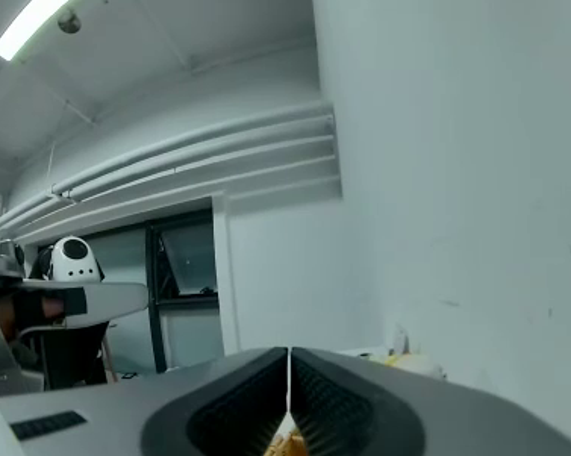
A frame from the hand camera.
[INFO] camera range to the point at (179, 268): 81in
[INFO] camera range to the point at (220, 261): 65in
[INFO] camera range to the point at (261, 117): 50in
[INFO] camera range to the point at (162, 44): 65in
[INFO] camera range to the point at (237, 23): 64in
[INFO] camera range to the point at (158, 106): 75in
